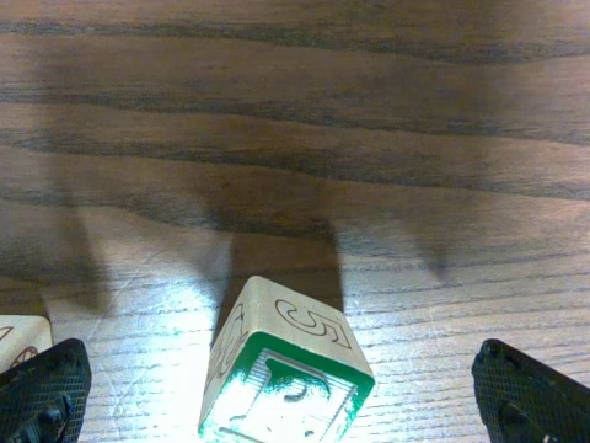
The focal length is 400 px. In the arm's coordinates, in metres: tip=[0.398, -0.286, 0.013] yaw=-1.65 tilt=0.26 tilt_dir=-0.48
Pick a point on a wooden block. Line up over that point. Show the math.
Wooden block: at (290, 375)
Spot straight below the gripper: (274, 363)
Error right in the image: about 0.003 m
Error up in the image: about 0.004 m
Image right, in the arm's axes = (cos(yaw), sin(yaw)) = (cos(-1.65), sin(-1.65)) = (-0.079, -0.997)
Image up, in the arm's axes = (-sin(yaw), cos(yaw)) = (0.997, -0.079)
Move = error right * image right + error up * image up = 0.003 * (-0.079, -0.997) + 0.004 * (0.997, -0.079) = (0.004, -0.003) m
New position = tip + move = (0.398, -0.286) + (0.004, -0.003) = (0.402, -0.289) m
Distance to move = sqrt(0.004^2 + (-0.003)^2) = 0.005 m
Lined up before moving (within 0.02 m)? 0.005 < 0.02, so yes
